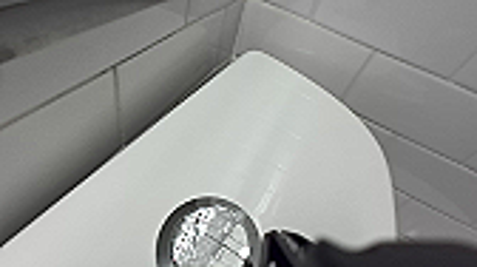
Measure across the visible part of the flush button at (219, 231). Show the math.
Actual size ≈ 6.0 cm
Opposite edges: (160, 231), (256, 231)
Size in pixels = 256 - 160 = 96 px
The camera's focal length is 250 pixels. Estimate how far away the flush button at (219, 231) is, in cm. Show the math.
Depth = focal length · actual size / size in pixels = 250 · 6.0 / 96 = 15.6 cm
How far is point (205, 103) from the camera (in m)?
0.243
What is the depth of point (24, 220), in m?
0.157
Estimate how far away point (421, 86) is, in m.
0.284
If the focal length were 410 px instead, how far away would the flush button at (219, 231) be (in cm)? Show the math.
Depth = focal length · actual size / size in pixels = 410 · 6.0 / 96 = 25.6 cm
